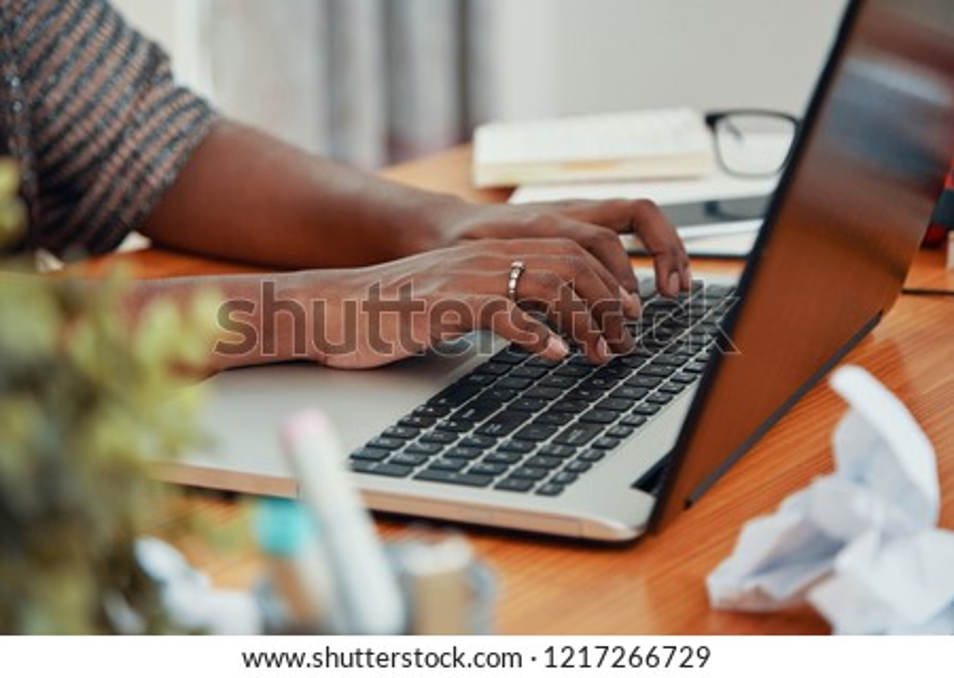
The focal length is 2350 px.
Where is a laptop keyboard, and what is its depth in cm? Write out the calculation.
Pixel: (550, 405)
Opposite edges: (355, 469), (728, 308)
Size in pixels = sqrt((728 - 355)^2 + (469 - 308)^2) = 406 px
Actual size: about 23.8 cm
Depth = focal length * actual size / size in pixels = 2350 * 23.8 / 406 = 137.8 cm
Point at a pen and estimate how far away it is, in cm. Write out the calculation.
Pixel: (344, 528)
Opposite edges: (299, 414), (384, 632)
Size in pixels = sqrt((384 - 299)^2 + (632 - 414)^2) = 234 px
Actual size: about 9.9 cm
Depth = focal length * actual size / size in pixels = 2350 * 9.9 / 234 = 99.4 cm
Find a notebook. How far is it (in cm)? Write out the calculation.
Pixel: (592, 147)
Opposite edges: (473, 155), (711, 140)
Size in pixels = sqrt((711 - 473)^2 + (155 - 140)^2) = 238 px
Actual size: about 20.1 cm
Depth = focal length * actual size / size in pixels = 2350 * 20.1 / 238 = 198.5 cm
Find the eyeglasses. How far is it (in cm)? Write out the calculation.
Pixel: (753, 140)
Opposite edges: (713, 136), (791, 143)
Size in pixels = sqrt((791 - 713)^2 + (143 - 136)^2) = 78 px
Actual size: about 7.0 cm
Depth = focal length * actual size / size in pixels = 2350 * 7.0 / 78 = 210.9 cm
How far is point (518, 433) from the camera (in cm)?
134.0
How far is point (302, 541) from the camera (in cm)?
100.6
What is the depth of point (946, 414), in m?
1.429
